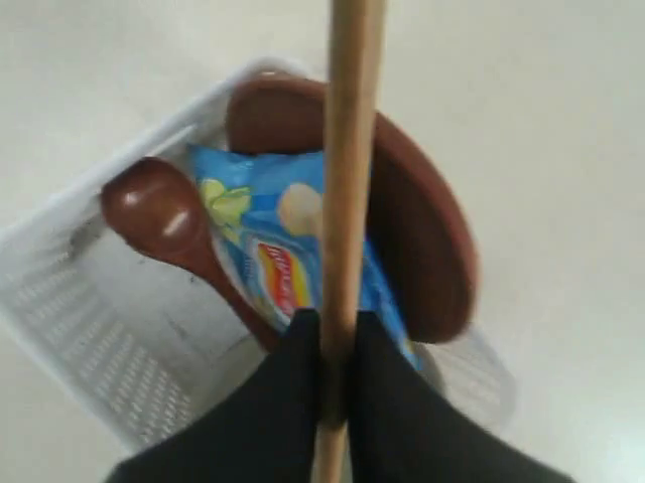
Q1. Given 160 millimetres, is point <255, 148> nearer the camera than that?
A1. Nope.

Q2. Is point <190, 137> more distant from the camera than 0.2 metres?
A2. Yep.

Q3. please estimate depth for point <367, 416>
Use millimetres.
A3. 75 millimetres.

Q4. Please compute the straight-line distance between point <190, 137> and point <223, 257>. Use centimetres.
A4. 6.5 centimetres.

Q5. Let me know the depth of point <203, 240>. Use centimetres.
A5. 23.1 centimetres.

